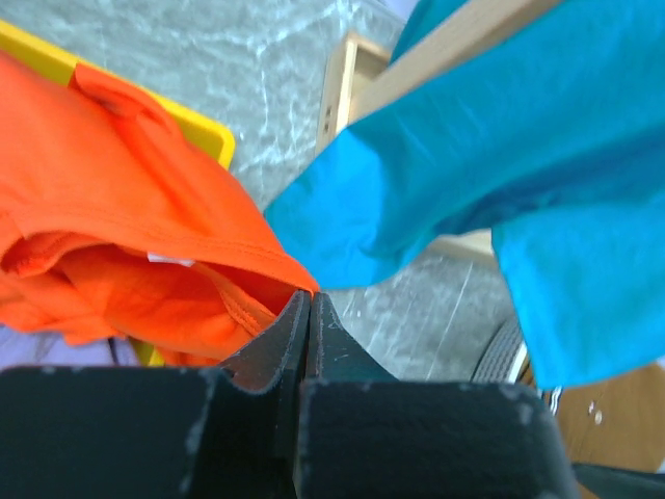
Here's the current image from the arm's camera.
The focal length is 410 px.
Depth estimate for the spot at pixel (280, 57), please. 51.4 cm
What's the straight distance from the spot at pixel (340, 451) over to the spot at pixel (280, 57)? 55.4 cm
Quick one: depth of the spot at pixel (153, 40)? 43.8 cm
